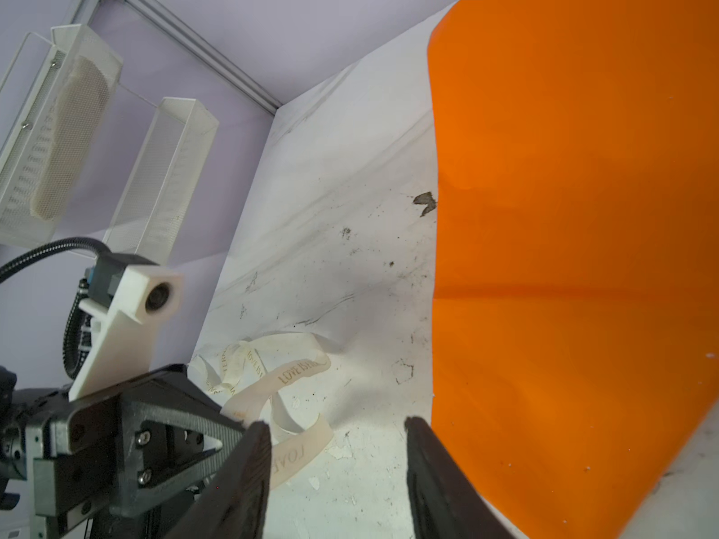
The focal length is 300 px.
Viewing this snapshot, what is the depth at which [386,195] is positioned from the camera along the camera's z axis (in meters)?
0.38

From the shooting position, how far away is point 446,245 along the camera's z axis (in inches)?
8.68

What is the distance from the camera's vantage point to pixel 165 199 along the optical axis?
19.89 inches

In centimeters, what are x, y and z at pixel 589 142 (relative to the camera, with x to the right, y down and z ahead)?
(14.5, -7.6, 20.5)

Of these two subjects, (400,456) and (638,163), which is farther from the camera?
(400,456)

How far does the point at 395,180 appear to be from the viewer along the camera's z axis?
1.249 feet

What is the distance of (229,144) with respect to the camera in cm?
71.5

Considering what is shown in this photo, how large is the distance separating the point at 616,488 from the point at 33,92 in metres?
0.83

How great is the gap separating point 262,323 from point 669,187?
477mm

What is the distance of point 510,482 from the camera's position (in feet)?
0.56

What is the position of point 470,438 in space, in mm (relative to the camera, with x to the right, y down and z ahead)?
(60, 86, 174)

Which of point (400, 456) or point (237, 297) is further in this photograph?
point (237, 297)

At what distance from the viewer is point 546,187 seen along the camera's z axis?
211 millimetres

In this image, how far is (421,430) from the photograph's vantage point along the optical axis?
0.286 ft

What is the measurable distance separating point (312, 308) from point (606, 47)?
1.179 feet

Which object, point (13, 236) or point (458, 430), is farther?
point (13, 236)

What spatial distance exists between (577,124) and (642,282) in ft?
0.34

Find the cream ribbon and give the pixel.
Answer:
[299,368]
